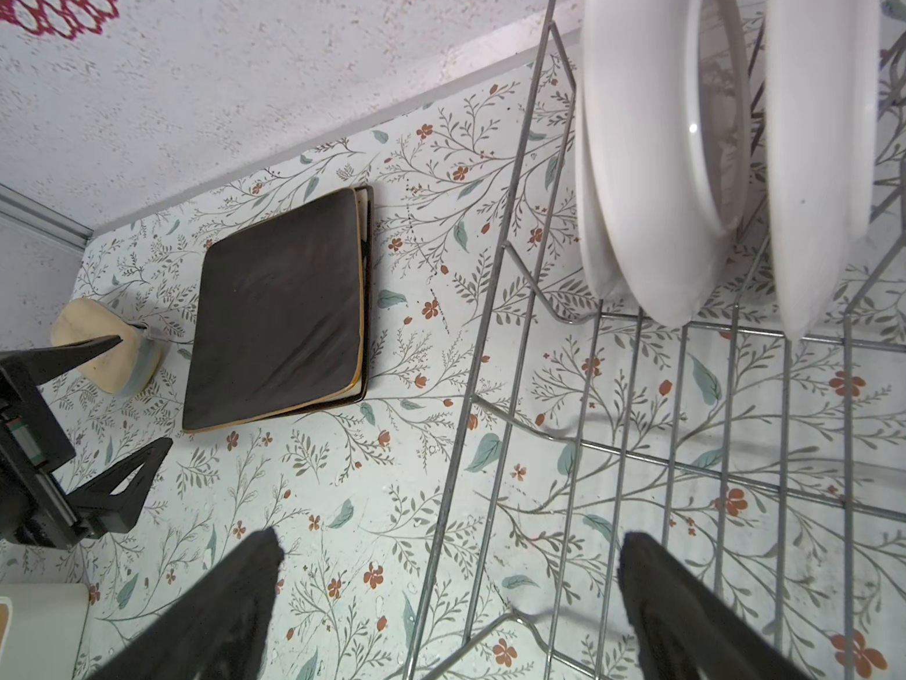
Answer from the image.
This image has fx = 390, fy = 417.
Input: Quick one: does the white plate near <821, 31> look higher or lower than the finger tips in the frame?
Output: Higher
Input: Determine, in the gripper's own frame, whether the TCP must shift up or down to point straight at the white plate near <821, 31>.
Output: Up
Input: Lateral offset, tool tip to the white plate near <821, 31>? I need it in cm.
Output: Right 11.6 centimetres
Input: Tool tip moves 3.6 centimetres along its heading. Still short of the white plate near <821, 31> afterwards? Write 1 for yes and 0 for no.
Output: 1
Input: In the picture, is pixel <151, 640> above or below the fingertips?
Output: Below
